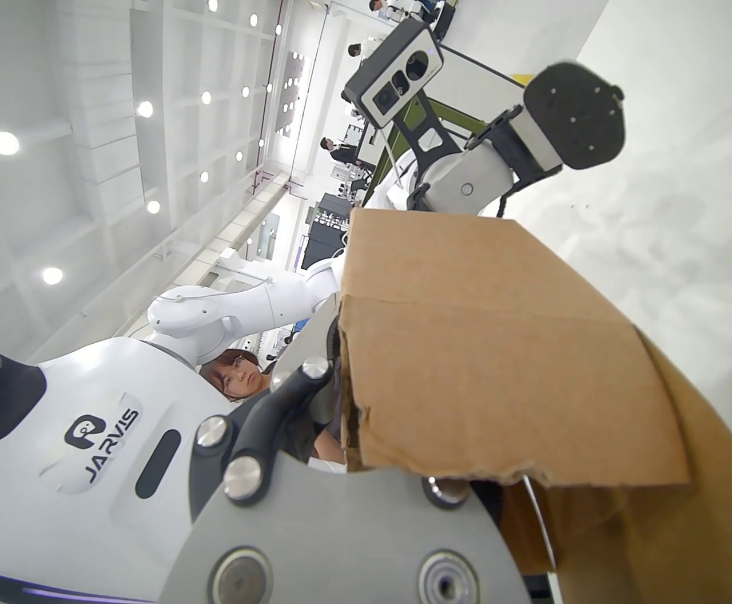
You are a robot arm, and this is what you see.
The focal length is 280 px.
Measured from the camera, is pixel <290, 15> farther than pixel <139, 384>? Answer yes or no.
yes

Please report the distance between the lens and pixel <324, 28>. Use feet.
19.1 ft

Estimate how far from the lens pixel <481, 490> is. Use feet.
0.2 ft

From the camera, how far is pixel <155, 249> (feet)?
17.0 ft

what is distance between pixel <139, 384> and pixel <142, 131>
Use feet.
19.7 ft

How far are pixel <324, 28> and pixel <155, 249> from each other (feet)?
20.1 ft

